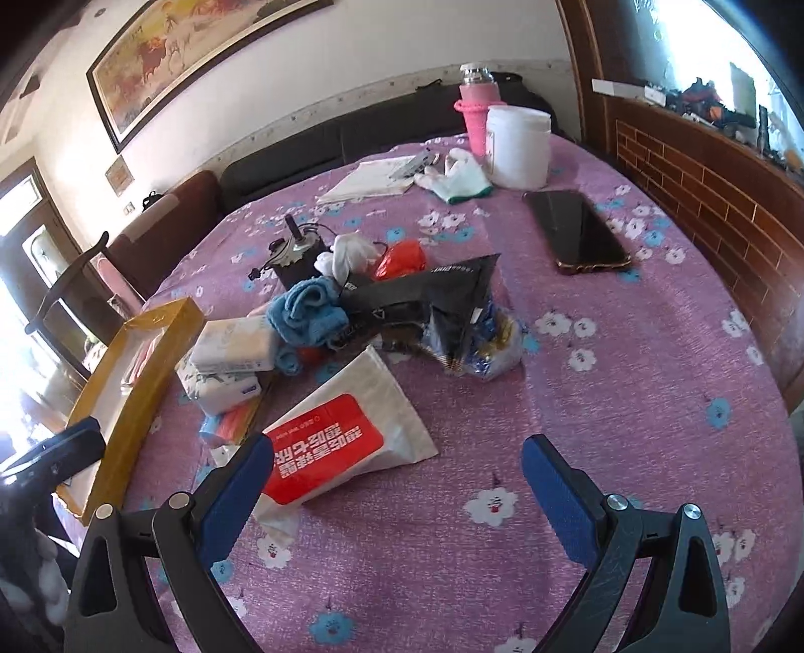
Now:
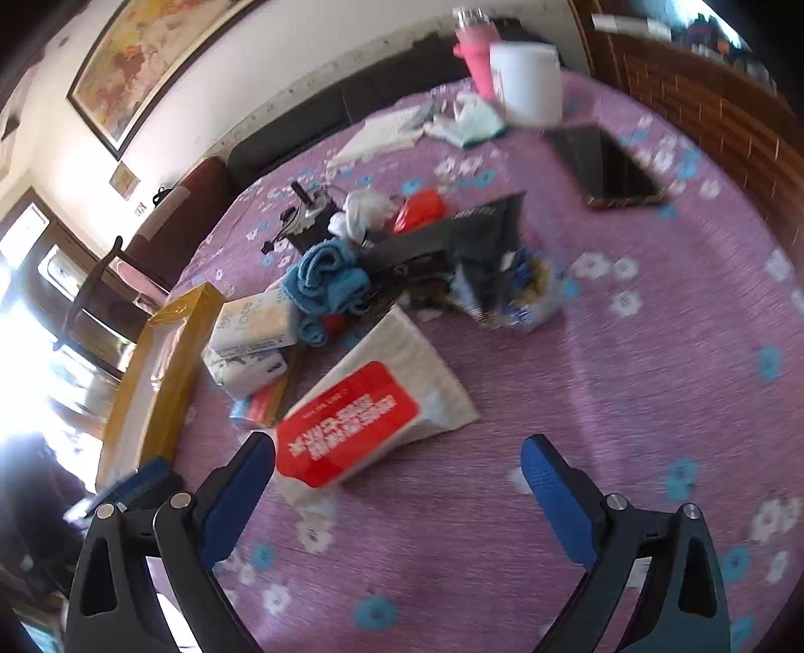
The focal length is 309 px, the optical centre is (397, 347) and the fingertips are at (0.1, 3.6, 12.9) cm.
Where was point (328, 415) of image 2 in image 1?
[299, 438]
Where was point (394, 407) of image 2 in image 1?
[361, 438]
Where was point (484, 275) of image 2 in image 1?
[454, 326]
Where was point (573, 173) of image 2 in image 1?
[546, 237]
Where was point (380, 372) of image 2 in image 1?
[351, 404]
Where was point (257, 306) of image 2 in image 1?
[240, 329]
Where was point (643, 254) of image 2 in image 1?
[603, 315]
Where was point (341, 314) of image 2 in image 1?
[318, 348]
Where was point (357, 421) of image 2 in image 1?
[325, 447]
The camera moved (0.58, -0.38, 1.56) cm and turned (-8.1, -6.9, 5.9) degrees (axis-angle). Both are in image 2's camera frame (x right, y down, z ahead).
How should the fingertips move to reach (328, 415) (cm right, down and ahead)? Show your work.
In image 1: (299, 438)
Lens distortion: too large to triangulate
Depth ≈ 15.0 cm
Right of the camera = (x - centre x) · depth / focal length = (328 - 397) · 15.0 / 309 = -3.3 cm
Down from the camera = (y - centre y) · depth / focal length = (415 - 347) · 15.0 / 309 = 3.3 cm
From the fingertips = (right, down, depth) - fingertips = (-3.3, 3.3, 15.0) - (0.1, 3.6, 12.9) = (-3.4, -0.3, 2.1) cm
Between the fingers? no
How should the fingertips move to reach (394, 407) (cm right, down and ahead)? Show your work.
In image 1: (361, 438)
Lens distortion: too large to triangulate
Depth ≈ 15.2 cm
Right of the camera = (x - centre x) · depth / focal length = (394 - 397) · 15.2 / 309 = -0.1 cm
Down from the camera = (y - centre y) · depth / focal length = (407 - 347) · 15.2 / 309 = 3.0 cm
From the fingertips = (right, down, depth) - fingertips = (-0.1, 3.0, 15.2) - (0.1, 3.6, 12.9) = (-0.2, -0.6, 2.3) cm
Between the fingers? no
